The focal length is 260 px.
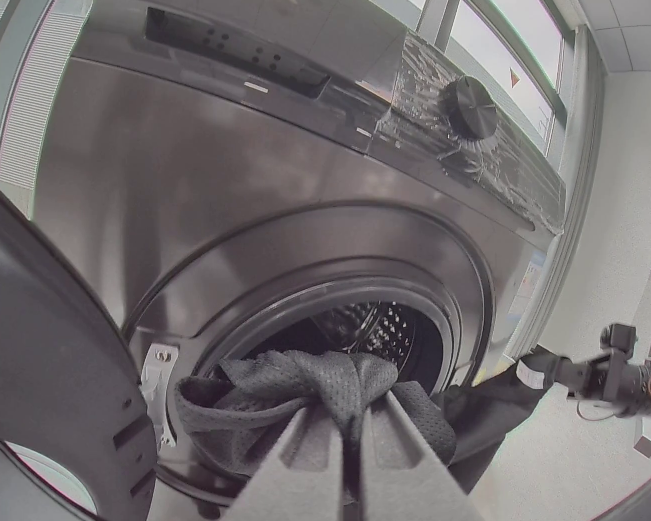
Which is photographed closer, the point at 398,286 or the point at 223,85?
the point at 223,85

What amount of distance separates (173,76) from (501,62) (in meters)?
1.77

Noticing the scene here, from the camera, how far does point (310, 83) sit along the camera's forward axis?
140 millimetres

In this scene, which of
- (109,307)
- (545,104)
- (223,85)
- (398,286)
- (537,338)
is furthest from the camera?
(537,338)

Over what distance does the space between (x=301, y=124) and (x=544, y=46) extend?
2423 millimetres

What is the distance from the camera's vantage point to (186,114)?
126 mm

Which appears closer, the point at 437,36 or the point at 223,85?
the point at 223,85

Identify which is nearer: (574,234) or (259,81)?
(259,81)

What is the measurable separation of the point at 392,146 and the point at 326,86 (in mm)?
64

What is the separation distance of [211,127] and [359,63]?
0.10m

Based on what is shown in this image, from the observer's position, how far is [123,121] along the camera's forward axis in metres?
0.12

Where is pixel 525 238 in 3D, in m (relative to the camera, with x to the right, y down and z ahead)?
(0.259, -0.023, 0.280)

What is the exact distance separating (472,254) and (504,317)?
6.17 inches

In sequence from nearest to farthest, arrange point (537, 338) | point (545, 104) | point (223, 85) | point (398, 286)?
point (223, 85)
point (398, 286)
point (545, 104)
point (537, 338)

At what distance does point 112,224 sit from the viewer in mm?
134

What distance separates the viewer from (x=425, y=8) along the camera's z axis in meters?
0.80

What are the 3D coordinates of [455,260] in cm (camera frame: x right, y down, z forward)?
(13.3, 0.1, 24.9)

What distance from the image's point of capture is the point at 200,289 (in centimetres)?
17.3

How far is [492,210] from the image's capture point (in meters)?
0.23

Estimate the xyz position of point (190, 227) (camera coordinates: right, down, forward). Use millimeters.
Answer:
(-84, -19, 152)

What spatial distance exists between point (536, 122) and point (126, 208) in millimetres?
2218

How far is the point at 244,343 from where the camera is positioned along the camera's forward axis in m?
0.19

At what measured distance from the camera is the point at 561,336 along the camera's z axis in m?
1.68
